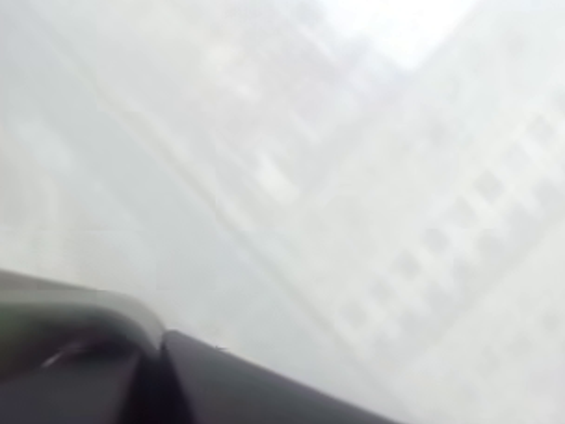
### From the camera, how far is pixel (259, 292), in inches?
It's roughly 25.3 in from the lens.

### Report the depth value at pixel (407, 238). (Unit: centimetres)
I'd estimate 60.4 cm.

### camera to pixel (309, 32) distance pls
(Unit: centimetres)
58.7 cm or so.

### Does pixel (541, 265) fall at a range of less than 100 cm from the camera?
yes

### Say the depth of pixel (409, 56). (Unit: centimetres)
57.1 cm.

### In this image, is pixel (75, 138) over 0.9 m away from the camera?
no

